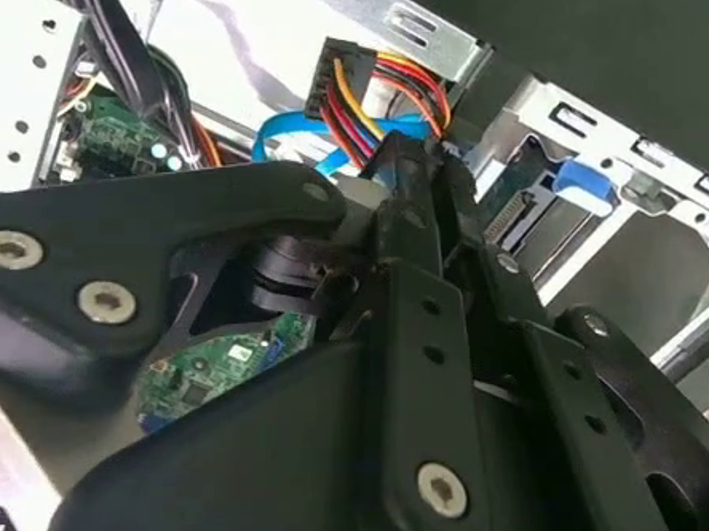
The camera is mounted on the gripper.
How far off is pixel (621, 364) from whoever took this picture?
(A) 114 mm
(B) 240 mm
(A) 114 mm
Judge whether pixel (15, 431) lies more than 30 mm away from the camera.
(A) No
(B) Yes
(B) Yes
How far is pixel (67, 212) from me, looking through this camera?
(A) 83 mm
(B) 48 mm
(A) 83 mm
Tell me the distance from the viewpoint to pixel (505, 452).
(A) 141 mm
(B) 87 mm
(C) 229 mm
(B) 87 mm
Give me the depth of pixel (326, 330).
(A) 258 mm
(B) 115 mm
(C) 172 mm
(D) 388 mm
(B) 115 mm
